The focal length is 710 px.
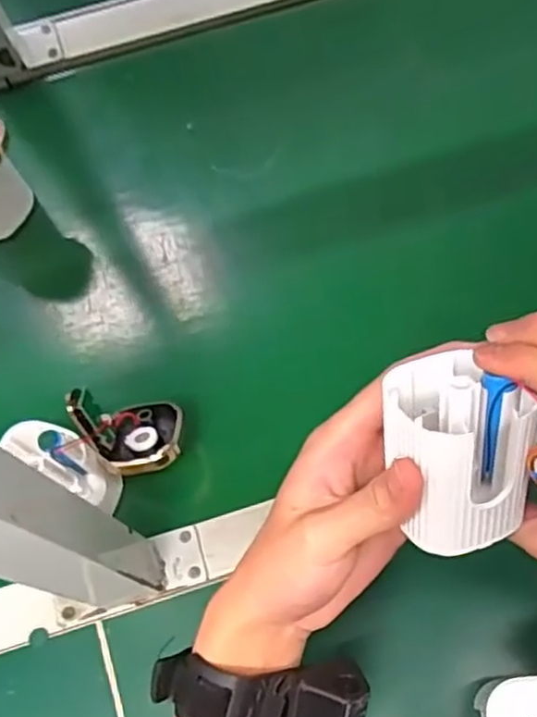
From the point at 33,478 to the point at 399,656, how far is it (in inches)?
10.97

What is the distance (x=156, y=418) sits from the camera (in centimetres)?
49.4

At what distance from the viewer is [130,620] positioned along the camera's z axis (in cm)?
46.6

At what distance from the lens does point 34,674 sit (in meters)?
0.450

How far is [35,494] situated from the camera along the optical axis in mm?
324

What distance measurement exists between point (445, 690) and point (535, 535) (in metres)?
0.244

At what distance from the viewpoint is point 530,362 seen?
10.02 inches

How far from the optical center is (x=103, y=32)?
701 mm

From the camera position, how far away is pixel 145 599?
0.462 m

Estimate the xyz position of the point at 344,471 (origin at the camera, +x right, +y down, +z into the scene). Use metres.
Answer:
(0.033, 0.050, 0.295)

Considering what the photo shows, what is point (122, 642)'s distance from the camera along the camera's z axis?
46.3 cm

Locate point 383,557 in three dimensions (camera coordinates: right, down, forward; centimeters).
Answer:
(5.5, 9.7, 32.4)

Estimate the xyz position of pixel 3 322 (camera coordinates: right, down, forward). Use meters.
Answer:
(-0.189, -0.015, 0.581)

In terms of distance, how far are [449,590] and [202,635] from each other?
213mm

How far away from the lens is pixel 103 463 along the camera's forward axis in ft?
1.532
